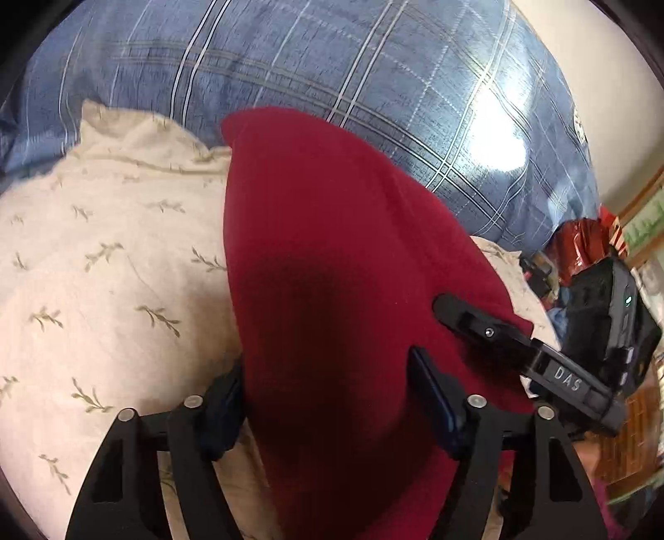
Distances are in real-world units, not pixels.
<question>Could you work out the distance between pixel x=484, y=207 and pixel x=302, y=251? Use a full sentence.</question>
<answer>Taking depth into account, pixel x=484, y=207 and pixel x=302, y=251 are 13.7 in apart.</answer>
<question>Which of pixel x=529, y=257 and pixel x=484, y=207 is at the front, depth-wise? Use a full sentence.</question>
<answer>In the depth comparison of pixel x=529, y=257 and pixel x=484, y=207, the closer one is pixel x=484, y=207.</answer>
<question>What's the difference between how far pixel x=550, y=253 is and how far pixel x=233, y=112 is from the camera? Use a full sentence.</question>
<answer>Along the optical axis, pixel x=550, y=253 is offset behind pixel x=233, y=112 by 15.8 in.</answer>
<question>Which is nearer in depth, pixel x=129, y=166 or pixel x=302, y=251? Use a full sentence.</question>
<answer>Between pixel x=302, y=251 and pixel x=129, y=166, the nearer to the camera turns out to be pixel x=302, y=251.</answer>
<question>Let me know the depth of pixel x=302, y=458. Tell me briefly.</question>
<answer>The camera sees pixel x=302, y=458 at a depth of 3.0 in.</answer>
<question>Next, the distance between pixel x=550, y=253 and pixel x=129, y=166. Tell me briefly.</question>
<answer>From pixel x=550, y=253 to pixel x=129, y=166 it is 35.5 in.</answer>
<question>Length of the straight line joining pixel x=302, y=458 and pixel x=233, y=112? Use a full sentence.</question>
<answer>The vector from pixel x=302, y=458 to pixel x=233, y=112 has a length of 8.8 in.</answer>
